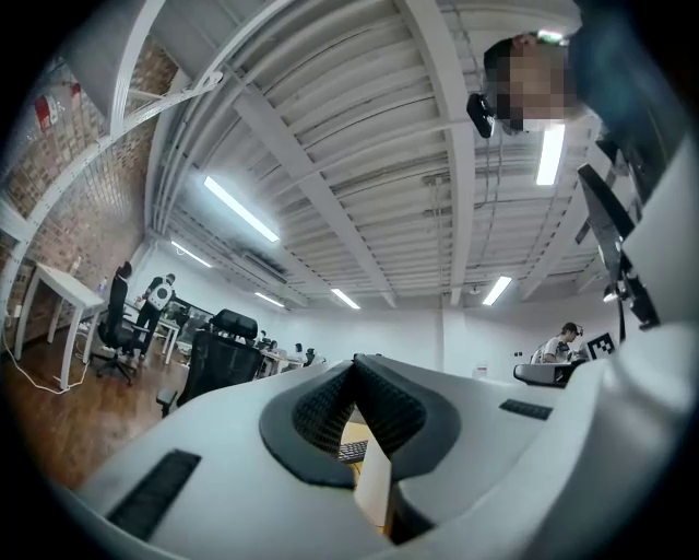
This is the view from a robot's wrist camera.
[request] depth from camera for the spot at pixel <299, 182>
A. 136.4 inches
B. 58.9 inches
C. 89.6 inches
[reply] B
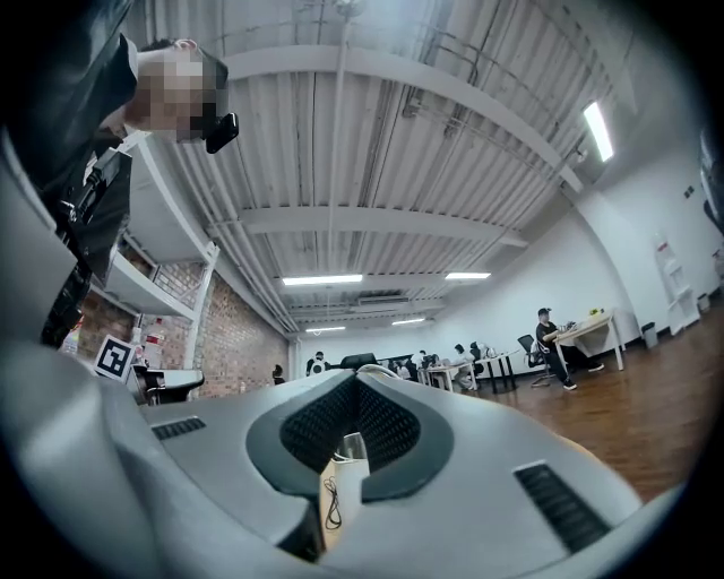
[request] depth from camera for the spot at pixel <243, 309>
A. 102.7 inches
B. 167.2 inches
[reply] A
